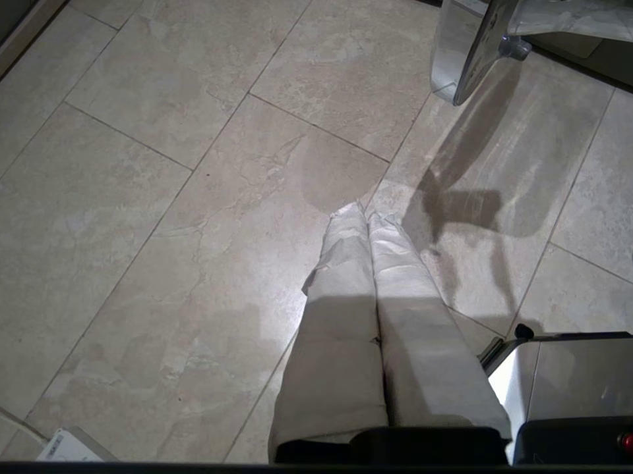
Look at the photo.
Straight-line distance, the point at column 155, row 27 to the point at column 479, row 291, in inches? Round it.
35
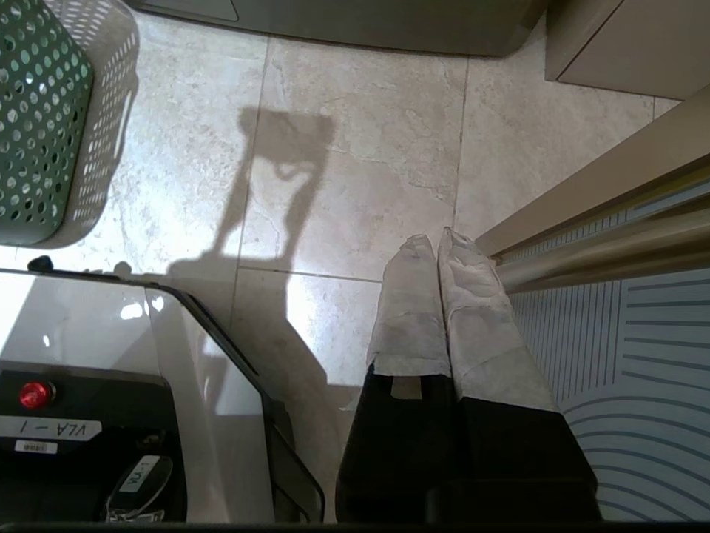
Straight-line distance, the point at column 149, row 270 to the point at column 626, row 294, in inches? Round it.
27
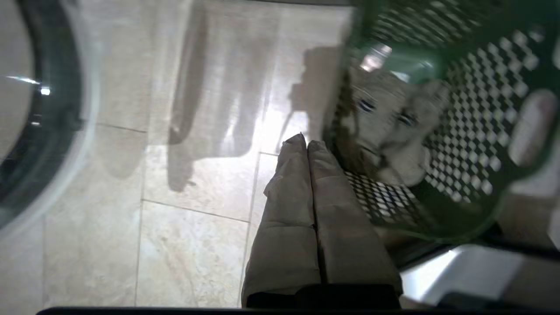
Straight-line distance, the point at column 205, row 175 to the point at column 39, row 246, in inches? Round it.
25
